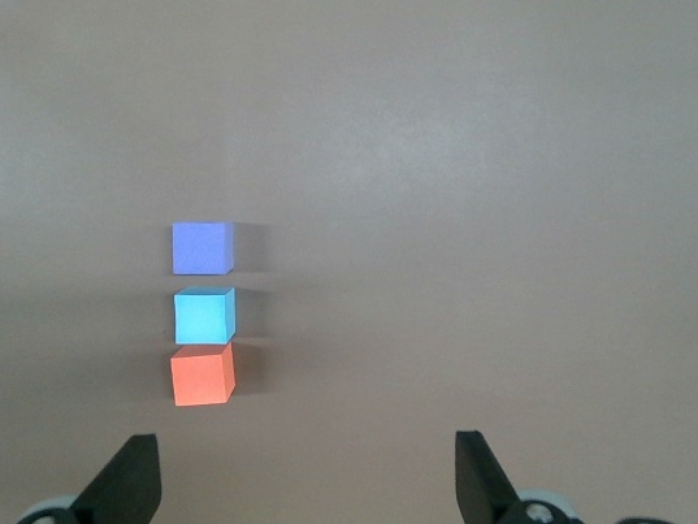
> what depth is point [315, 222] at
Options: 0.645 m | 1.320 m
0.645 m
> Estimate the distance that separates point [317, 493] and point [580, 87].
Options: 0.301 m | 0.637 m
0.637 m
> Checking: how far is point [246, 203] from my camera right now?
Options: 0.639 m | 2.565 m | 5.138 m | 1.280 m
0.639 m
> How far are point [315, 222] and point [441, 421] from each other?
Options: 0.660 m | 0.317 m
0.317 m
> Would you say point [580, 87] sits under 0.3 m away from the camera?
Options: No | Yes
No
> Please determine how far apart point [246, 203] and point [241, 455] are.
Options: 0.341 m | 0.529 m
0.341 m
